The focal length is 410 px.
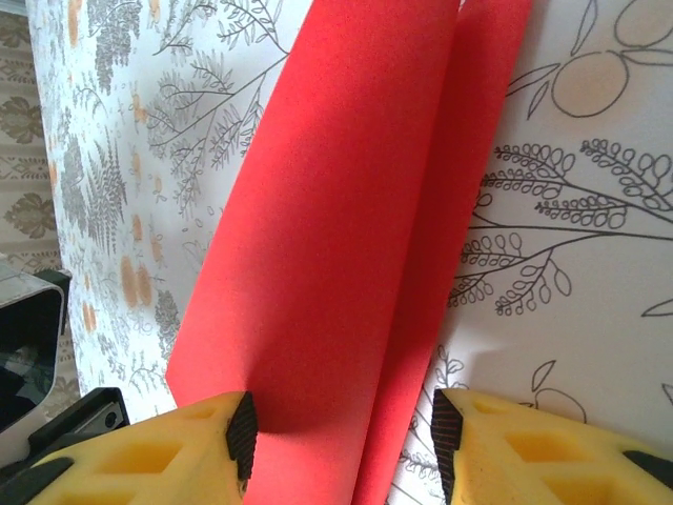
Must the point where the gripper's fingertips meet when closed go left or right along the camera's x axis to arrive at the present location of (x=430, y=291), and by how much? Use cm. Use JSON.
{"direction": "right", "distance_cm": 1.9}

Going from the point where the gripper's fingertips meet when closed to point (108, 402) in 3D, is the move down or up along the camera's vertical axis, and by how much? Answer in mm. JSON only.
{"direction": "down", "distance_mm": 27}

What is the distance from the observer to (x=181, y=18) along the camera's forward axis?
0.615 ft

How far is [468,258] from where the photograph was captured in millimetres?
90

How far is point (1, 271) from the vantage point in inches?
4.35

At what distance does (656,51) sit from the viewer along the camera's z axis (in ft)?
0.203

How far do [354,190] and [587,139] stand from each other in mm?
43

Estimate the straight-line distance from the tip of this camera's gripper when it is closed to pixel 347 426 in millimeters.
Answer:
9

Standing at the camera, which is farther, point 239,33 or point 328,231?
point 239,33

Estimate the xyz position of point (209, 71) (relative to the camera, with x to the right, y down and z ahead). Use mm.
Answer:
(-55, -76, 172)

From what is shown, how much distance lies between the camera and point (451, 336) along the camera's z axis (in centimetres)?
9.6

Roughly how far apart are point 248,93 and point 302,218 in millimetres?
85

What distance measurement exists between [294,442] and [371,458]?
0.022m

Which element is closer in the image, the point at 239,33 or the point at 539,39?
the point at 539,39

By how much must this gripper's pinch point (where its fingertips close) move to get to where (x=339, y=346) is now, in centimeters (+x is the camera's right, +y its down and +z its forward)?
(-0.1, -1.4, 0.0)

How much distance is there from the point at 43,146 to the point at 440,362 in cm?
73.3

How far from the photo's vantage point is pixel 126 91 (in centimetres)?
26.2

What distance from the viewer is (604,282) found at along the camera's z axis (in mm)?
71

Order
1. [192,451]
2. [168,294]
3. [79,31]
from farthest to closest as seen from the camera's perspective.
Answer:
1. [79,31]
2. [168,294]
3. [192,451]

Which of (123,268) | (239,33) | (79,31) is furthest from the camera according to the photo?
(79,31)

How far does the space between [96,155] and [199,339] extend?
31.7 centimetres

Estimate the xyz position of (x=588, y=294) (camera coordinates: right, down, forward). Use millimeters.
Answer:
(45, 7, 73)

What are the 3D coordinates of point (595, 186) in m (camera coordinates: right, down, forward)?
(0.044, -0.011, 0.070)

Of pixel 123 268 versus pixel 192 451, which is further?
pixel 123 268

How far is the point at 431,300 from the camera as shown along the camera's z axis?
0.093m

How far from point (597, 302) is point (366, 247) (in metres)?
0.044

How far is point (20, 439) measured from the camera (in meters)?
0.136
